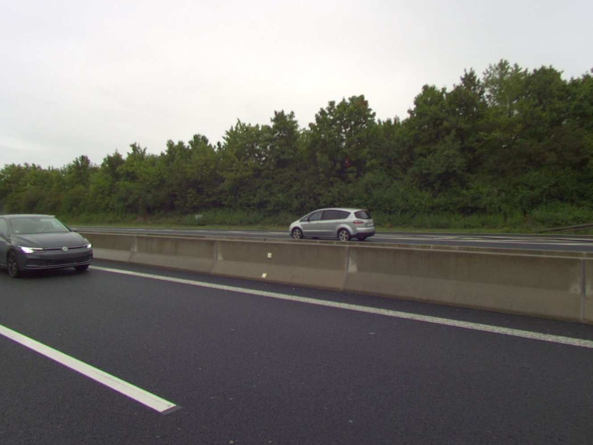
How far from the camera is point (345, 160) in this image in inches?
1706

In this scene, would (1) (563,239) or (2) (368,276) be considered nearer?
(2) (368,276)

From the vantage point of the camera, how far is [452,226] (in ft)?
112

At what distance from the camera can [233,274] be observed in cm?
967

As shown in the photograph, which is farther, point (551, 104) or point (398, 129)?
point (398, 129)

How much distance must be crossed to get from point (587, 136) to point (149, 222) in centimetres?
4421

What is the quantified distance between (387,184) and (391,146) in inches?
163

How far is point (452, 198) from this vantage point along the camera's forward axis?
36.1 m

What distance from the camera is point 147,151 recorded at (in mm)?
63615

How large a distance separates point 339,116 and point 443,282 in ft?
123

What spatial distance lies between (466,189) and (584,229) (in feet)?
29.3

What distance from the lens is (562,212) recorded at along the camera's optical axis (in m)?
31.6

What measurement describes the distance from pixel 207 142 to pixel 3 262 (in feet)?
160

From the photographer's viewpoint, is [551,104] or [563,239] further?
[551,104]

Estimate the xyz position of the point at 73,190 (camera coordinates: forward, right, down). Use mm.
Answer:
(71034, -37177, -5118)

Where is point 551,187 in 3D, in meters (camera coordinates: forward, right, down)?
(32.37, 17.74, -2.42)

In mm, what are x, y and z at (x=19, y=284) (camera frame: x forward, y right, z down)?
(9472, -6152, 1338)

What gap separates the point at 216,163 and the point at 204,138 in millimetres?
8536

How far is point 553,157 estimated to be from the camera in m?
31.7

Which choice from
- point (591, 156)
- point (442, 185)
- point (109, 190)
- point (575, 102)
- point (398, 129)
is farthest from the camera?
point (109, 190)

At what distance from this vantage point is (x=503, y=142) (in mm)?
35182

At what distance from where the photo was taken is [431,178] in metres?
37.6

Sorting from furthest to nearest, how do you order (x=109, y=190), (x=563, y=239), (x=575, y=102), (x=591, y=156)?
(x=109, y=190)
(x=575, y=102)
(x=591, y=156)
(x=563, y=239)
